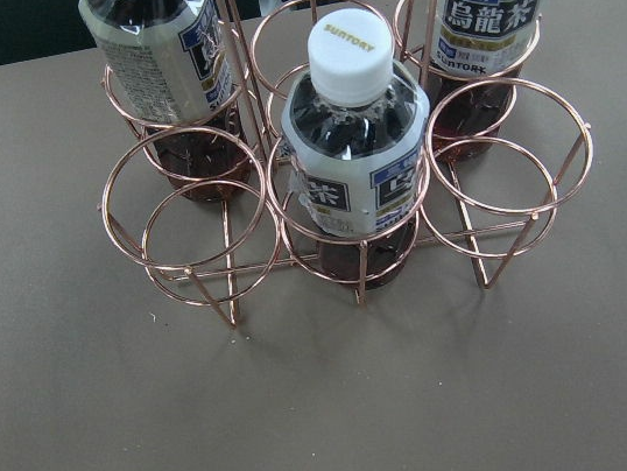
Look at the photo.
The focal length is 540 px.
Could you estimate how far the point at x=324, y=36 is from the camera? Approximately 7.6 inches.
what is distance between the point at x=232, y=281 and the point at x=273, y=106 I'd say 6.1 inches.
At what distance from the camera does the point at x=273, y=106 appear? 17.8 inches.
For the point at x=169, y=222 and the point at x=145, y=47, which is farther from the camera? I'd go with the point at x=169, y=222.
